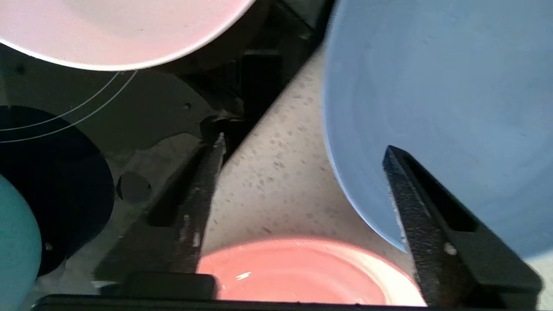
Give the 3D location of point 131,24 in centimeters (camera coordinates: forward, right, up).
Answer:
(12.7, -6.8, 6.1)

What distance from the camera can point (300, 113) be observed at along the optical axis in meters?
0.15

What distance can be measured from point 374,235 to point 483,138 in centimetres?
9.1

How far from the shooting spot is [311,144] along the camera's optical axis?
0.518 ft

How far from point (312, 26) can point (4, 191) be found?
0.531 feet

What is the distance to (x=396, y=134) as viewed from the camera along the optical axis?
161mm

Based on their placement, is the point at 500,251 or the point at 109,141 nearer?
the point at 500,251

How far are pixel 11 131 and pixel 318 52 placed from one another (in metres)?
0.16

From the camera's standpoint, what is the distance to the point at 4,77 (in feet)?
0.43

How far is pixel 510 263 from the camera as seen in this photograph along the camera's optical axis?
0.216ft

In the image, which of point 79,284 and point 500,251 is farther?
point 79,284

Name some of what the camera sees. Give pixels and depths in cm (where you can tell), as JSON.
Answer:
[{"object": "pale pink bowl", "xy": [116, 30], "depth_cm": 12.6}, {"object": "teal bowl", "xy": [13, 242]}, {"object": "black hob", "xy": [142, 108], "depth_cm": 14.1}, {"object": "blue-grey plate", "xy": [436, 108], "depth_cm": 16.2}, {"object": "salmon-pink plate", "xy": [303, 272], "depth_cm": 17.7}]

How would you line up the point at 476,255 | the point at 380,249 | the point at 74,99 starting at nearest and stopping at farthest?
the point at 476,255 < the point at 74,99 < the point at 380,249

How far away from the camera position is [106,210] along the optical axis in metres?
0.15

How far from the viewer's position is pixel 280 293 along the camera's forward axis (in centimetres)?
18.0

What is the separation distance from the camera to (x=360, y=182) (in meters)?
0.15

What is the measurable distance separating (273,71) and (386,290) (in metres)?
0.16

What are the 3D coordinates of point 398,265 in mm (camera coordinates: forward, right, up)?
(183, 78, -70)
